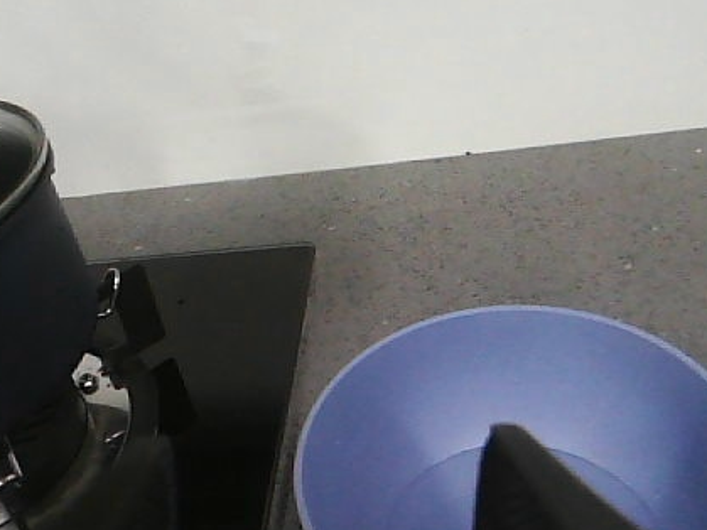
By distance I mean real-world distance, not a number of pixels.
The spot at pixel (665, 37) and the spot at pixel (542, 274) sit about 19.9 centimeters from each other.
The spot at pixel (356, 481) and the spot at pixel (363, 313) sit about 15.2 centimeters from each other.
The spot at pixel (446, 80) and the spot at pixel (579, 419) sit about 29.4 centimeters from each other.
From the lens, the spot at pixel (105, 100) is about 58.6 centimeters away.
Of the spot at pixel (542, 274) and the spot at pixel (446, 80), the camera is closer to the spot at pixel (542, 274).
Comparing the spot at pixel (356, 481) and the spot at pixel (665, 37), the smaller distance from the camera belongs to the spot at pixel (356, 481).
